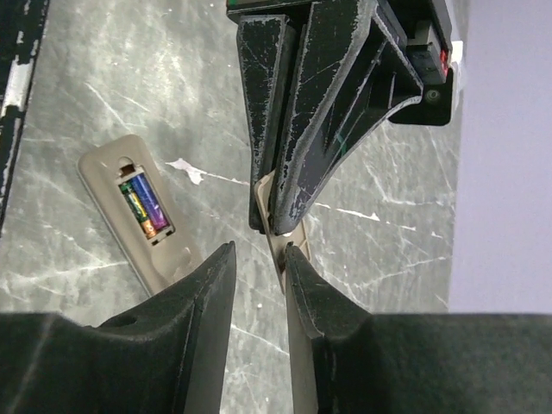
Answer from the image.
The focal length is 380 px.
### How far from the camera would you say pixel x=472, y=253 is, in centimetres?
69.1

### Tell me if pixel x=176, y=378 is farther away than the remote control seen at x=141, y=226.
no

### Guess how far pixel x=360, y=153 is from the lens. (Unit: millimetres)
496

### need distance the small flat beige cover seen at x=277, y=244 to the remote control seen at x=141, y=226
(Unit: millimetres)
158

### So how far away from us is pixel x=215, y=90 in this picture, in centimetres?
33.4

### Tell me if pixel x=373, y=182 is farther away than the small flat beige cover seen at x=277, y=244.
yes

